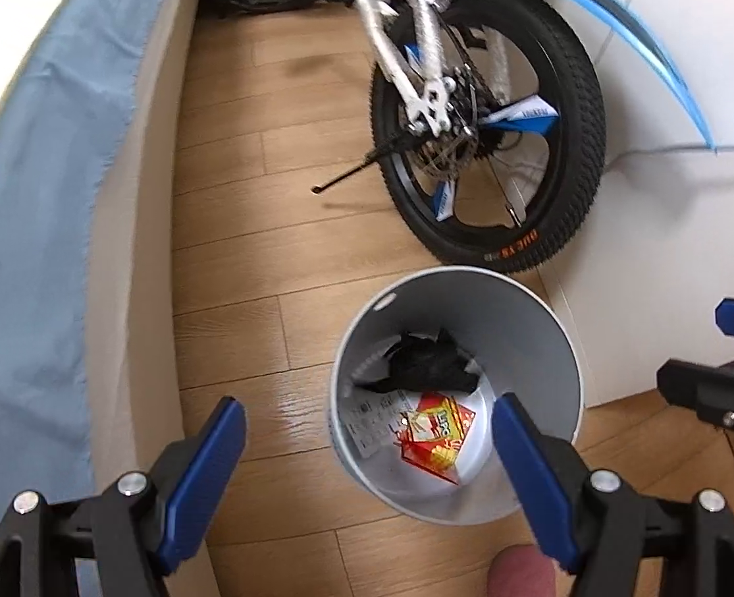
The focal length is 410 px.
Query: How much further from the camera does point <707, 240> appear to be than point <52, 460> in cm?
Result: 13.7 cm
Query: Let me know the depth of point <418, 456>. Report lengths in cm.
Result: 53.4 cm
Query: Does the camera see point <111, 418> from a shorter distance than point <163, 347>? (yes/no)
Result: yes
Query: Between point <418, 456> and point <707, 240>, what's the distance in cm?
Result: 46.0 cm
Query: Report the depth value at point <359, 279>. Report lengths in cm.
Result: 65.7 cm
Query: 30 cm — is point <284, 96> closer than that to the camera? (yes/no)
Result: no
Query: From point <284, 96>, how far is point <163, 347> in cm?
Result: 63.4 cm
